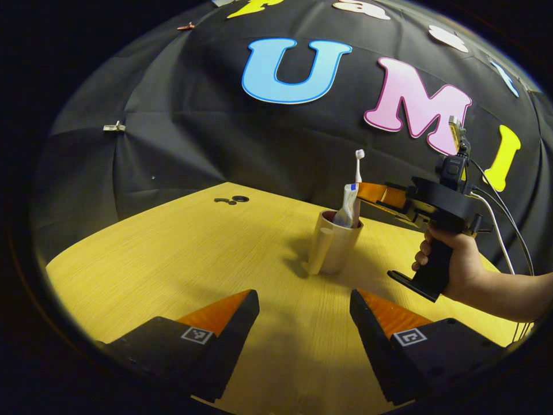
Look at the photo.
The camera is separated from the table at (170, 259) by 25.4 centimetres.
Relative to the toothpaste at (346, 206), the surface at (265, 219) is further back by 20.5 centimetres.
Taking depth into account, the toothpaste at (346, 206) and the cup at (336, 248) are 7.5 centimetres apart.
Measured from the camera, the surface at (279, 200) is 59.5 centimetres away.
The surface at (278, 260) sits 30.7 centimetres from the camera.
